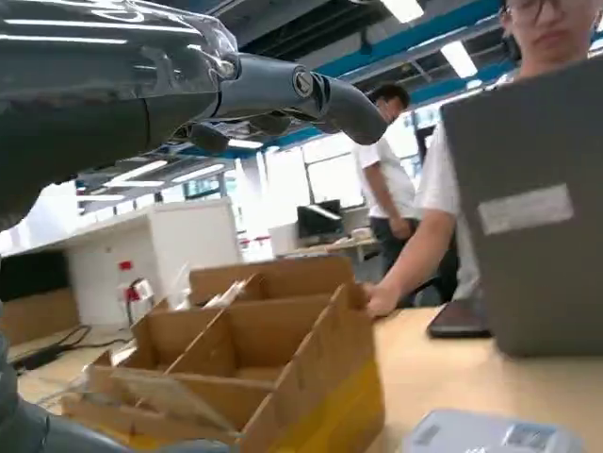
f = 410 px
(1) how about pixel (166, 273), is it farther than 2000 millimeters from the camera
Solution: no
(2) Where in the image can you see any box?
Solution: (249, 349)
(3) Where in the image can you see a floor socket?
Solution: I can't see the floor socket here.
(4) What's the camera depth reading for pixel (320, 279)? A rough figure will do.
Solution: 331 millimeters
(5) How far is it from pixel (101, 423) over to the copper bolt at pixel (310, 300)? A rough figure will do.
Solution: This image doesn't seem to have a copper bolt in it.
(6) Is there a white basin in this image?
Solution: no
